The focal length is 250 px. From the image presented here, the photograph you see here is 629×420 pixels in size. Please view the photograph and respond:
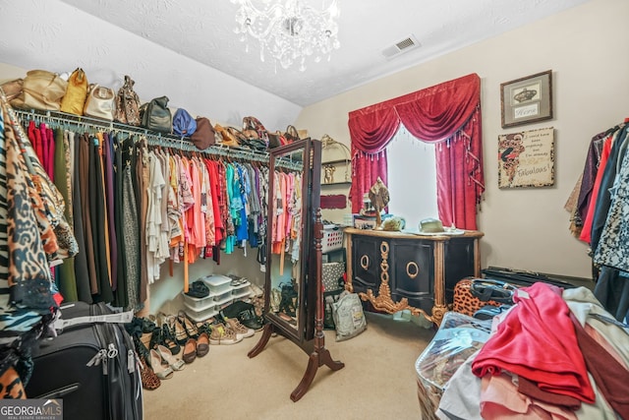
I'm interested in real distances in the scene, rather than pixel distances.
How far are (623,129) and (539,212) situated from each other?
73 centimetres

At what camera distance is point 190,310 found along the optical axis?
7.97 ft

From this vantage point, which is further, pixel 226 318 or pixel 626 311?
pixel 226 318

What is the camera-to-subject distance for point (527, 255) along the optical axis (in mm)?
2025

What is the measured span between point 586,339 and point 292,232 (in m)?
1.53

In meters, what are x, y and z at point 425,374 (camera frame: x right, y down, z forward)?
(0.46, 0.68, 1.04)

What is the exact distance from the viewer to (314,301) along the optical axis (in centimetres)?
168

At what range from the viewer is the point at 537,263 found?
1983 mm

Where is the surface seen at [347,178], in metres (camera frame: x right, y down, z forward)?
(0.41, -0.39, 3.11)

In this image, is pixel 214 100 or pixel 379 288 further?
pixel 214 100

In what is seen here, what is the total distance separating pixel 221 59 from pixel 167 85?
1.90 ft

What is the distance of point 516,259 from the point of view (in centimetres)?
208

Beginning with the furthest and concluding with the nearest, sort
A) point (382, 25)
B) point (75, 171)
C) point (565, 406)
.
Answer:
point (382, 25) > point (75, 171) > point (565, 406)

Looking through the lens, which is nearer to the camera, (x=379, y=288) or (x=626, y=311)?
(x=626, y=311)

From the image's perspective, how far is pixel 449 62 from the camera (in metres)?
2.33

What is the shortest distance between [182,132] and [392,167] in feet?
7.02

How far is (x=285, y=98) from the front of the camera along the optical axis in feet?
10.8

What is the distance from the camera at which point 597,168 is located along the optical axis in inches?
63.9

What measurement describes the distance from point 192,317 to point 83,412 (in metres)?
1.65

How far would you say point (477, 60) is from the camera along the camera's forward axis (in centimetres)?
220

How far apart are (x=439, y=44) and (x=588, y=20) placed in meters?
0.94

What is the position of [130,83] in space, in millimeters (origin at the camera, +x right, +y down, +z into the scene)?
(-1473, -1013, 2006)

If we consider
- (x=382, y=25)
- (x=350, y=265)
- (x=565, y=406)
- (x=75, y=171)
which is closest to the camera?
(x=565, y=406)
